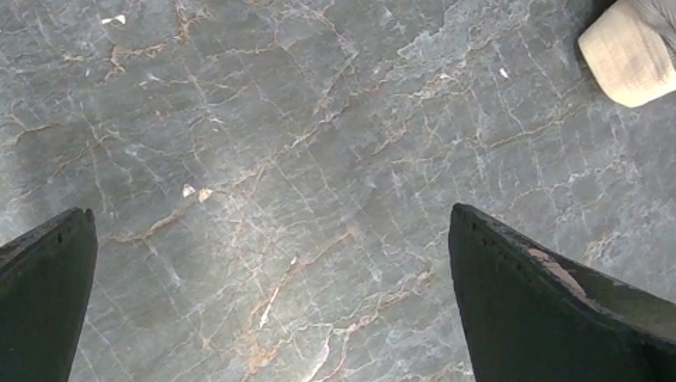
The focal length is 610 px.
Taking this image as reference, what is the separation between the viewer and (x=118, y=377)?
0.239 metres

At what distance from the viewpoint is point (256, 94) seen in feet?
0.842

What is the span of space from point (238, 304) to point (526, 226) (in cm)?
15.3

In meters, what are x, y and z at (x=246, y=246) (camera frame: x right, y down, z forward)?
(-0.039, 0.023, 0.259)

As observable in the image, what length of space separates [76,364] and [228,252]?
7.3 cm

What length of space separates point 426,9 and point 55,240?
8.71 inches

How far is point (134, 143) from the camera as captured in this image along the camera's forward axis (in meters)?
0.236

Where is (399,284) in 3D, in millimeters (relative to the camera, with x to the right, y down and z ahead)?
(28, 43, 291)

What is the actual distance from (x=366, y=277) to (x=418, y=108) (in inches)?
3.24

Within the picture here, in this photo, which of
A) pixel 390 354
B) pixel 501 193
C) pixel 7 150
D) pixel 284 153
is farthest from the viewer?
pixel 501 193

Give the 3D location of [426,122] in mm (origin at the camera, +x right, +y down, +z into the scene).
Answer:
(41, -33, 293)

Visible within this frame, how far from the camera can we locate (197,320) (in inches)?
9.89

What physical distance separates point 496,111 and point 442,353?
121 millimetres

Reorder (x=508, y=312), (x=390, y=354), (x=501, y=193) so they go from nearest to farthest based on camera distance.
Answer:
(x=508, y=312) → (x=390, y=354) → (x=501, y=193)

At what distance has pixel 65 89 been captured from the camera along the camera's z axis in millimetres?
224

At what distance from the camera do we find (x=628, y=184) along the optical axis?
0.348 meters

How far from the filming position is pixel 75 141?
227 millimetres

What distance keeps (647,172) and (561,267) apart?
281 millimetres

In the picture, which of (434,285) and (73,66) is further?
(434,285)

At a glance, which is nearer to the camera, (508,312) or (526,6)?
(508,312)

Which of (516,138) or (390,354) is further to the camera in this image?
(516,138)

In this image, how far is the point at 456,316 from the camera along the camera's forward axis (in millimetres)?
305

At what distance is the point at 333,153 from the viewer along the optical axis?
273 millimetres
